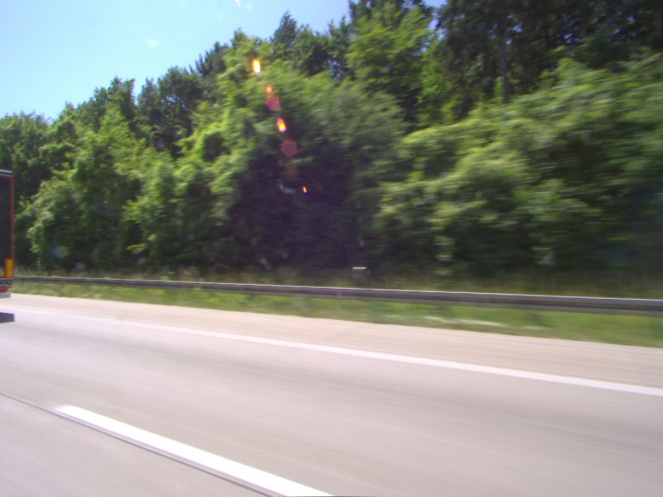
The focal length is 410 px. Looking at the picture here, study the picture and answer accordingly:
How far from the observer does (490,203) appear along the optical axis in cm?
1291

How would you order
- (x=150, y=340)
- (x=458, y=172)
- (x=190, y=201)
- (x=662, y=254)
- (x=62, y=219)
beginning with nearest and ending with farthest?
(x=150, y=340), (x=662, y=254), (x=458, y=172), (x=190, y=201), (x=62, y=219)

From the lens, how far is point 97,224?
2430 cm

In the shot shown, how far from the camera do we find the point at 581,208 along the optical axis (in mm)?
11327

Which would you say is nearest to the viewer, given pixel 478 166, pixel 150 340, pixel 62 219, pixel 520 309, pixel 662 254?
pixel 150 340

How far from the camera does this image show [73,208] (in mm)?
24924

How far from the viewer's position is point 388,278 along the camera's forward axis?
46.8 ft

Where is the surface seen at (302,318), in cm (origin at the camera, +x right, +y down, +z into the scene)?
(-78, 179, 1075)

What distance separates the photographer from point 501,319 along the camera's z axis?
9304mm

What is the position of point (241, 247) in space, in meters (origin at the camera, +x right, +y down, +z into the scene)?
(-3.94, -0.06, 17.72)

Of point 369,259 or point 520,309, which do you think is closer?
point 520,309

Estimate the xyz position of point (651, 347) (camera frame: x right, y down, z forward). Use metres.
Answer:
(5.58, 1.67, 7.15)

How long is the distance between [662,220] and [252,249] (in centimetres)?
1402

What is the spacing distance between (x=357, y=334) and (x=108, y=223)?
19.6 meters

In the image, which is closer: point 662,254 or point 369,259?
point 662,254

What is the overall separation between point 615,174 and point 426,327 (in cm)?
706

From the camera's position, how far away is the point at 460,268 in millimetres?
12538

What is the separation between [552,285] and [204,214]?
1395cm

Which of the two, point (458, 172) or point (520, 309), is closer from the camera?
point (520, 309)

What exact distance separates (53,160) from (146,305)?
25.2 meters

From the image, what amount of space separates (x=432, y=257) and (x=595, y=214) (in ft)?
15.5

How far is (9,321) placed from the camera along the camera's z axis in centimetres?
1023

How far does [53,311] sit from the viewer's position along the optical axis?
12146 mm
